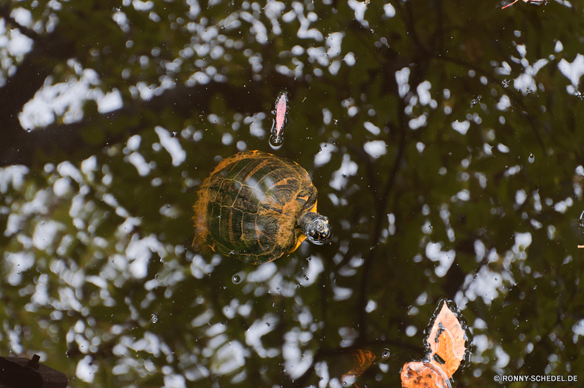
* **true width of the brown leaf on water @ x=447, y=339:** 59mm
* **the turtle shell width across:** 158mm
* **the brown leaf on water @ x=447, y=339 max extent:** 113mm
